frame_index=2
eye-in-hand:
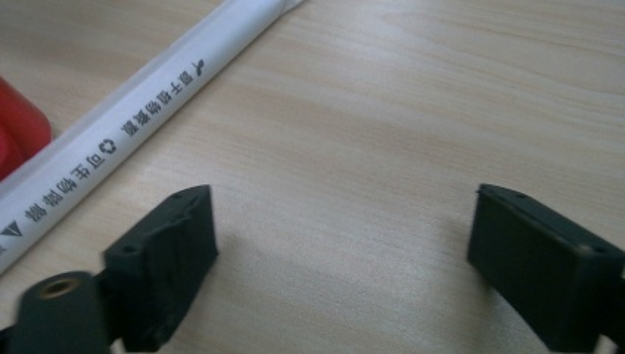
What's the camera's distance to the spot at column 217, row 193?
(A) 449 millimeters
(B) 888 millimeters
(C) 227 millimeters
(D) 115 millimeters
D
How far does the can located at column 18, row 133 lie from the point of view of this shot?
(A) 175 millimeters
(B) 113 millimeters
B
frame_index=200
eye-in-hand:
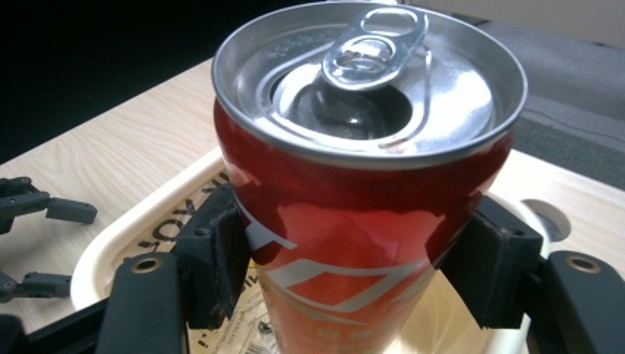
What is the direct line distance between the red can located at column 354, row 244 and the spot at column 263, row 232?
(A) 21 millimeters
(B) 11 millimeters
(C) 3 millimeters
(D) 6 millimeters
A
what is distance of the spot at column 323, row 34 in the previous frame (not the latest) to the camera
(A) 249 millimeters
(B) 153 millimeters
B
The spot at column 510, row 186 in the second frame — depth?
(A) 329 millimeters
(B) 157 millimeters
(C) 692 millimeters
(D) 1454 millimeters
A
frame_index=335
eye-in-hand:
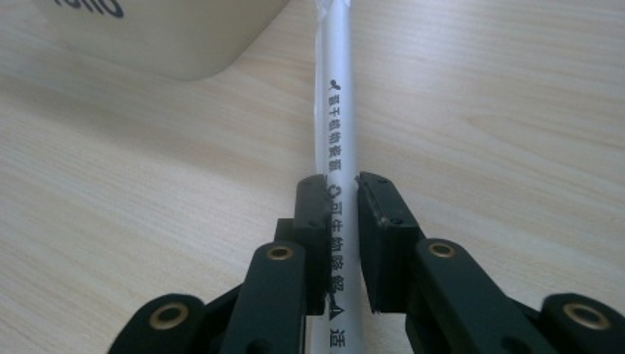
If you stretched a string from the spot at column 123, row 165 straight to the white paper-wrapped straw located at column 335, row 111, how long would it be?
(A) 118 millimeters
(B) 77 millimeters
A
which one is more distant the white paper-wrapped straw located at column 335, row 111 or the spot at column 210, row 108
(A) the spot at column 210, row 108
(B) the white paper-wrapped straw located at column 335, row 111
A
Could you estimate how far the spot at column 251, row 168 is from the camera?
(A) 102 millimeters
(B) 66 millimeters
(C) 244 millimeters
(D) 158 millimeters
D
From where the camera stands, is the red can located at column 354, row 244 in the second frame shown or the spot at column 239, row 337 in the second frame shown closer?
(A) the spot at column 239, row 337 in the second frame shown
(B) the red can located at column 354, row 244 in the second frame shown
B
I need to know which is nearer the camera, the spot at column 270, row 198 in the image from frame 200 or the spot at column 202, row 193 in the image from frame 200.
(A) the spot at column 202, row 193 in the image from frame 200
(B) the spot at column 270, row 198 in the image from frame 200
B
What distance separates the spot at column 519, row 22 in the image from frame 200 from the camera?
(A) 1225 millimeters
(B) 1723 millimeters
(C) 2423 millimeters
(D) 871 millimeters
A
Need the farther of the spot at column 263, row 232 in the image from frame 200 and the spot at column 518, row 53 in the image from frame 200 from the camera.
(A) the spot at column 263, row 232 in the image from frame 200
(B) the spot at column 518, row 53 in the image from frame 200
B
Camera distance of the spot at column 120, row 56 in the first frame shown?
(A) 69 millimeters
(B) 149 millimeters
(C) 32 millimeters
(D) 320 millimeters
B
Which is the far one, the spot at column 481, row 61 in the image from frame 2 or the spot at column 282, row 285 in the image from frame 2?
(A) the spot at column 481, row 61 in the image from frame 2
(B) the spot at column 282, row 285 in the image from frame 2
A
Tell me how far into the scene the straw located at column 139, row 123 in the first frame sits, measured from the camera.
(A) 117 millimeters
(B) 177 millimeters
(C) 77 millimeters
A
